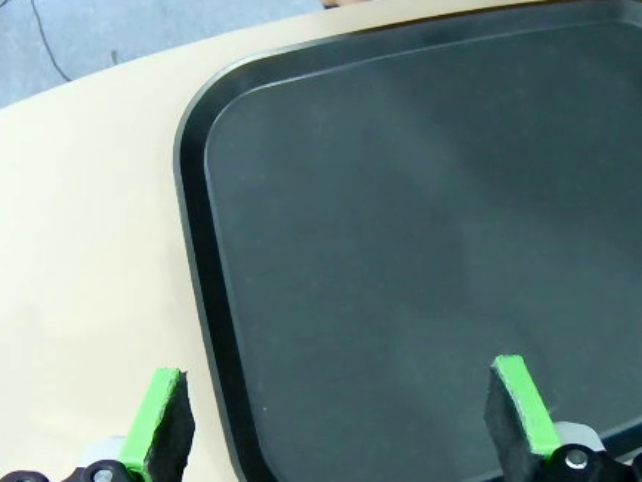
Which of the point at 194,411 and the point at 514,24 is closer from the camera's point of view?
the point at 194,411

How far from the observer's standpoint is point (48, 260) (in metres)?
0.286

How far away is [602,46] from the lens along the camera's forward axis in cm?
29.1

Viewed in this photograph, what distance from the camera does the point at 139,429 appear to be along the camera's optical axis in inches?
4.46

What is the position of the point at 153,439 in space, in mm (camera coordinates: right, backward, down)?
(-38, -111, 45)

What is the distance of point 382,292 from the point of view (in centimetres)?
26.8

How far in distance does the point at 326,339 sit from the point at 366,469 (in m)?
0.069

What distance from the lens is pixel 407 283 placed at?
0.268 m

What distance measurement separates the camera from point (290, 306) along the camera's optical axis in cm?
26.9

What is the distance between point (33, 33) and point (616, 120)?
1.566m

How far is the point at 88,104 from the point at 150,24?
3.794 ft

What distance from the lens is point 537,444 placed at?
0.340 feet

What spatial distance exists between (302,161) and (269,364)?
0.353 feet

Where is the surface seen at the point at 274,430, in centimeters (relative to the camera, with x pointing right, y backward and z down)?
(-2.4, -25.7, 9.5)

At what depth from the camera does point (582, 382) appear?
251 millimetres

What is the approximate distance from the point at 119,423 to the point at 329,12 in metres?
0.268

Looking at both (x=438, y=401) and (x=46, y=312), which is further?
(x=46, y=312)

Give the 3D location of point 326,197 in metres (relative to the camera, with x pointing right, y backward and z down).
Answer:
(0.003, -0.280, -0.023)

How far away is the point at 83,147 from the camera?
0.299 m

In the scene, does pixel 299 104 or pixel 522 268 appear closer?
pixel 522 268

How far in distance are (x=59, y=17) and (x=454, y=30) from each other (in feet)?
4.730
